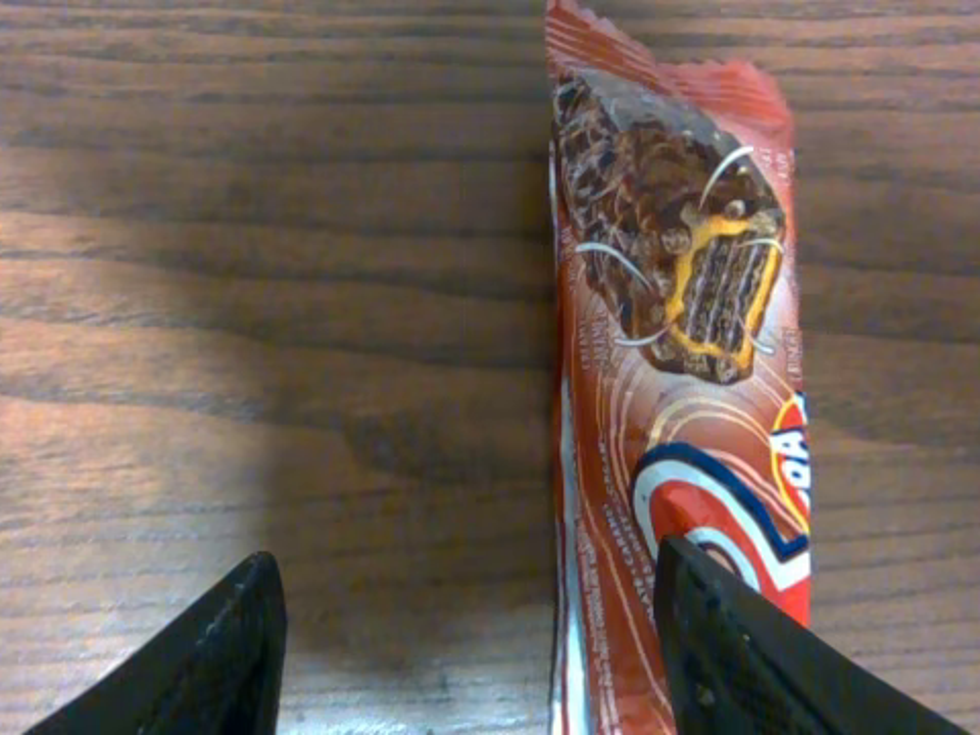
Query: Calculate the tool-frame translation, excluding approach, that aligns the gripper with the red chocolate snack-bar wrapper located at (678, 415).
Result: 34 millimeters right; 23 millimeters up.
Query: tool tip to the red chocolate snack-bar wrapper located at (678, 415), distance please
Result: About 44 millimeters.
